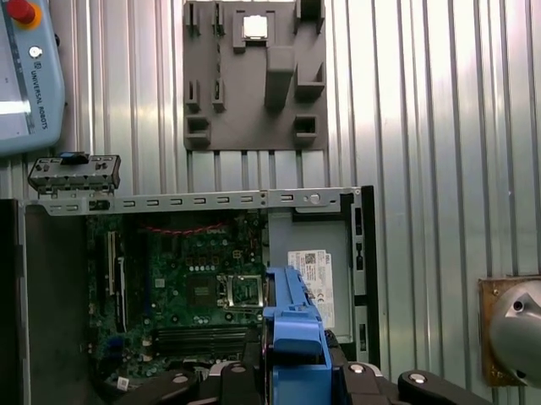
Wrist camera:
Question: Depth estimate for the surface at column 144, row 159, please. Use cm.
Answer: 47.9 cm

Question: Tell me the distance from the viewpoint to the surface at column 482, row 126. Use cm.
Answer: 49.6 cm

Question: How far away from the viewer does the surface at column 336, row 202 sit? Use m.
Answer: 0.317 m

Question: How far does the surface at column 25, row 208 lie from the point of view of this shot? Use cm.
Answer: 31.5 cm

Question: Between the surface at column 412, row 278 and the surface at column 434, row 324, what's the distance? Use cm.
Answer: 7.6 cm

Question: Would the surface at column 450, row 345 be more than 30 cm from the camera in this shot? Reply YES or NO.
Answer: YES

